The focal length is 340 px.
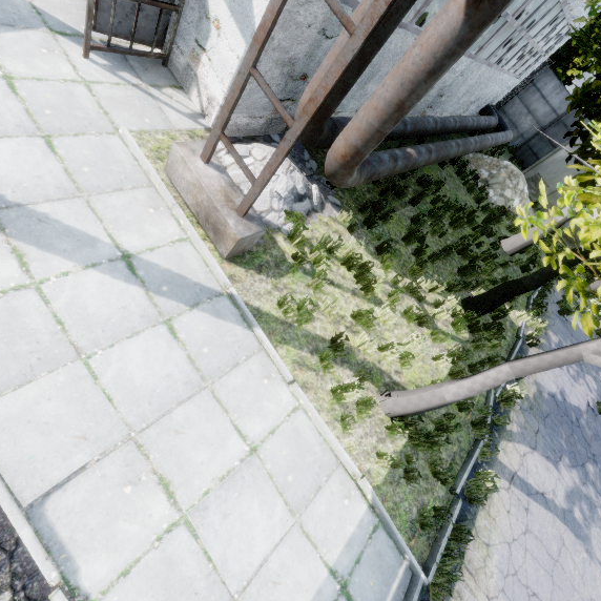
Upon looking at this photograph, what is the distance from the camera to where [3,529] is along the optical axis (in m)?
2.86

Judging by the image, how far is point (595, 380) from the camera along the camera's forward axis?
1206 centimetres

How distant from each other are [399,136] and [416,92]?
470cm

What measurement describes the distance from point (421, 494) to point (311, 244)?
4755mm

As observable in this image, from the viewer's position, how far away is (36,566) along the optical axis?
113 inches

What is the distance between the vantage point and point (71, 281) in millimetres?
3964

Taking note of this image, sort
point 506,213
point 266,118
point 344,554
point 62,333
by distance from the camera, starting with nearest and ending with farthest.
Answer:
1. point 62,333
2. point 344,554
3. point 266,118
4. point 506,213

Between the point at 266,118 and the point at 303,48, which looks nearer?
the point at 303,48

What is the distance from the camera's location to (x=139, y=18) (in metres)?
5.85

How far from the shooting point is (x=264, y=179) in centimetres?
448

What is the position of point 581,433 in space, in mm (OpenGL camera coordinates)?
(8117, -3828, -9623)

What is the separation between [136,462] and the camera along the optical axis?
3.55 meters

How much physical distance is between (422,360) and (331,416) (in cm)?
283

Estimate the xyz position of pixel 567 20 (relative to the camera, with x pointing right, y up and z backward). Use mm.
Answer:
(10542, 11028, -13082)

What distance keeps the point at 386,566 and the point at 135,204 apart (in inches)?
242

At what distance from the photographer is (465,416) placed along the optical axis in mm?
6980

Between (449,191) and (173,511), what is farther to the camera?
(449,191)

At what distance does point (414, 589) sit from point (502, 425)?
4.27 m

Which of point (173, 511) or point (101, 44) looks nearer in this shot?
point (173, 511)

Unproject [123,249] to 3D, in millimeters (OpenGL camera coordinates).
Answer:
(-2337, 677, -4472)

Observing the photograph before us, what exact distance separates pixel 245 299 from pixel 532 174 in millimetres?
19817

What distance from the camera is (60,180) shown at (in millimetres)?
4407

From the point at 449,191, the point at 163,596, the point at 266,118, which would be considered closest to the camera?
the point at 163,596
